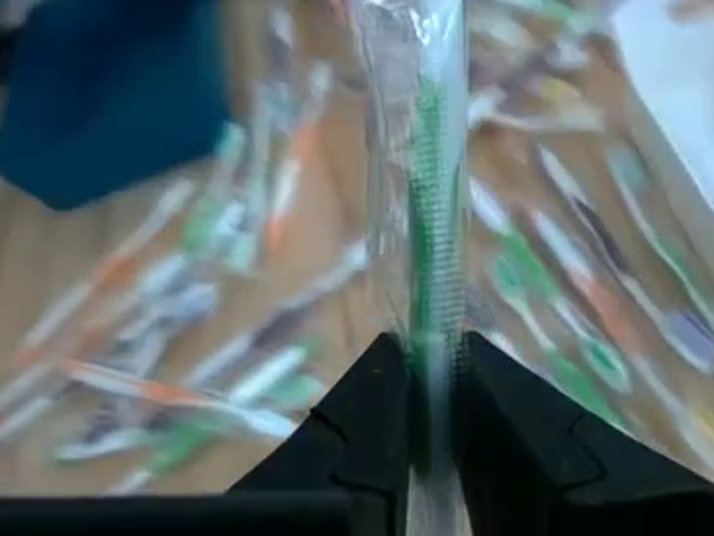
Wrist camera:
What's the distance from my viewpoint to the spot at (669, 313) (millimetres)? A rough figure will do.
319 mm
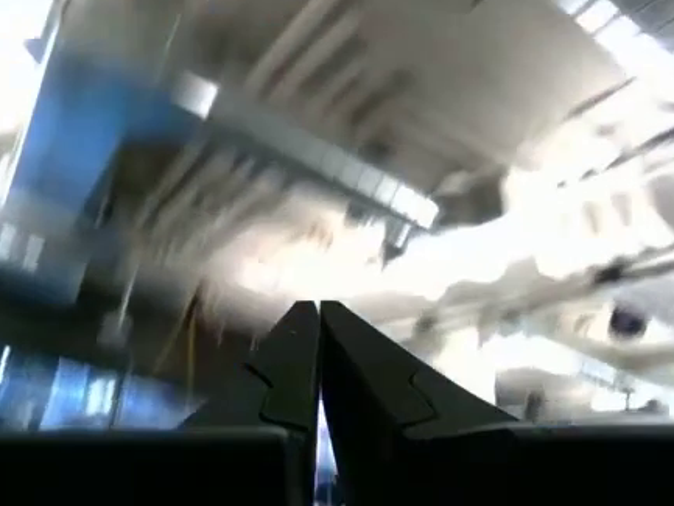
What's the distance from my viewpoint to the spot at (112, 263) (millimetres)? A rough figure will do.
2187 mm
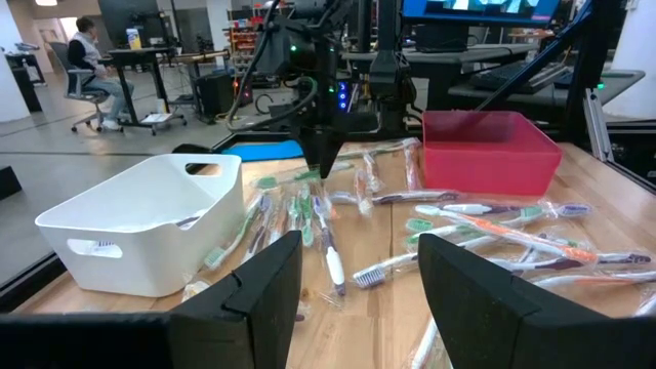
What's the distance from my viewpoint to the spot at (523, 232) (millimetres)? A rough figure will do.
414 mm
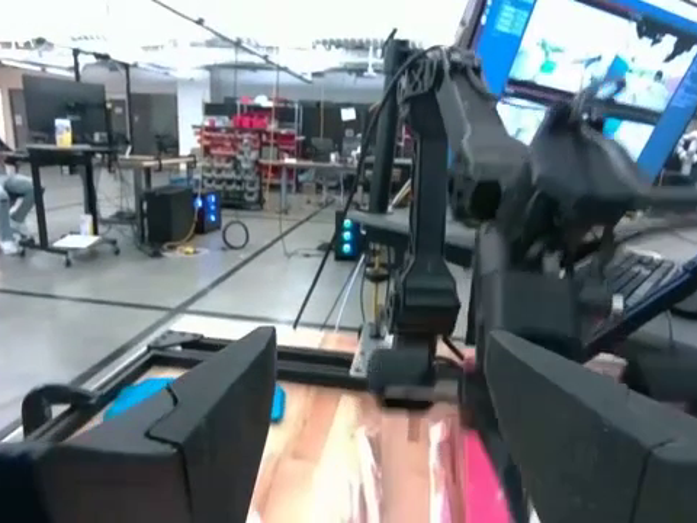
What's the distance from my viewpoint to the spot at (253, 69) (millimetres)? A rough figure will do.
4943 mm
